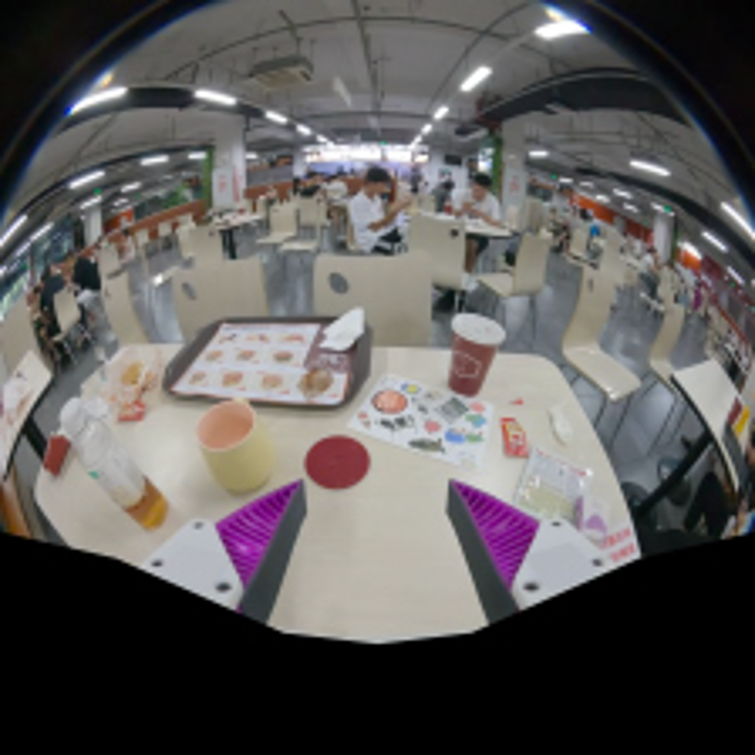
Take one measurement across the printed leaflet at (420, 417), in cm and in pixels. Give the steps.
Real size ≈ 20.6 cm
Edge pixels: (366, 399), (484, 438)
Apparent size = √((484 − 366)² + (438 − 399)²) = 124 px
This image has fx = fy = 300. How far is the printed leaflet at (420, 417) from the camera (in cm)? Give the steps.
Depth = focal length × real size / apparent size = 300 × 20.6 / 124 = 49.8 cm
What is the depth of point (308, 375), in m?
0.534
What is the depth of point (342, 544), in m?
0.301
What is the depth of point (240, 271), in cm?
79.2
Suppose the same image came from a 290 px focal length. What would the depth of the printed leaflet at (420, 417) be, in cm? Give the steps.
Depth = focal length × real size / apparent size = 290 × 20.6 / 124 = 48.2 cm
